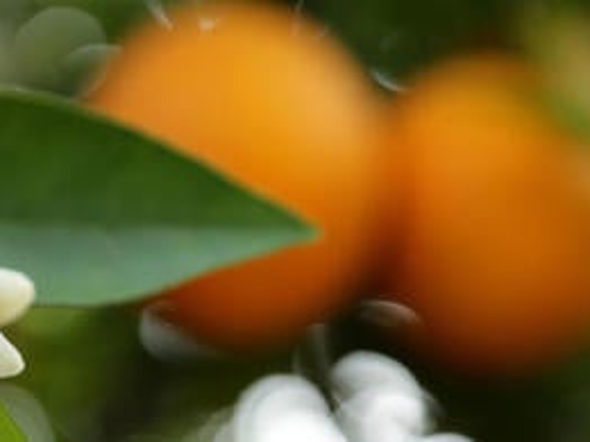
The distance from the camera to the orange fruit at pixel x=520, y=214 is 27.9in.
